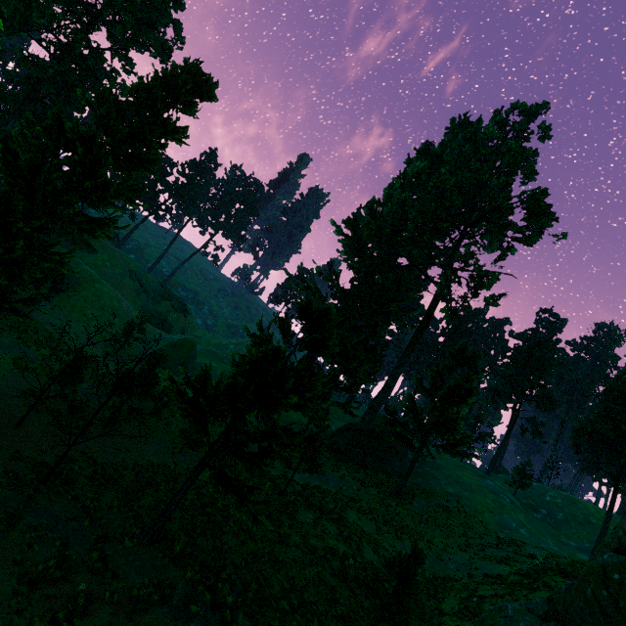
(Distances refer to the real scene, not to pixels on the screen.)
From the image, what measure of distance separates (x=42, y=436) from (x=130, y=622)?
13.5m

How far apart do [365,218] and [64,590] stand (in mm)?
52866

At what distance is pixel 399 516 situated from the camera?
25141 millimetres

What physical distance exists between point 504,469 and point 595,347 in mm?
36449

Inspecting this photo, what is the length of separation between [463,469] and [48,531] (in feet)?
153

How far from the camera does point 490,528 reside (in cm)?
2970

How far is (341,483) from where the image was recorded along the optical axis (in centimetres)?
2703

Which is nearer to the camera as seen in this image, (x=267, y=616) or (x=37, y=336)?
(x=267, y=616)

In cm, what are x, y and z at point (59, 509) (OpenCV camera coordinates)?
(-995, 769, 1227)

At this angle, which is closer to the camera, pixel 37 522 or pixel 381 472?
pixel 37 522

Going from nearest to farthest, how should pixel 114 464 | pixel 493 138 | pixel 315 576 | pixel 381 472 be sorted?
pixel 315 576 → pixel 114 464 → pixel 381 472 → pixel 493 138

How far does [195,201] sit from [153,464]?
61.0 meters

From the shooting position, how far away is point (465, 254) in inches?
1538

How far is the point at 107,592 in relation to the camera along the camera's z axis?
30.1ft

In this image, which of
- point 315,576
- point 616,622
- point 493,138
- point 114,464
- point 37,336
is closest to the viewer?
point 616,622

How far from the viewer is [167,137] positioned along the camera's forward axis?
2028cm

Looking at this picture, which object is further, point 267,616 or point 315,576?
point 315,576

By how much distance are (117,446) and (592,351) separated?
9231 centimetres

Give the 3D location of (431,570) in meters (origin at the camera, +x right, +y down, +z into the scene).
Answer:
(7.78, 16.87, 20.48)

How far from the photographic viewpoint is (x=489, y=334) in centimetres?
7688

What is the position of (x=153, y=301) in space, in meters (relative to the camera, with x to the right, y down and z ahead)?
(-32.48, -2.28, 63.56)

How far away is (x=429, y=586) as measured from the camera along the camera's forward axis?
59.2 feet

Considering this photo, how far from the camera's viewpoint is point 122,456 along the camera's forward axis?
1991cm
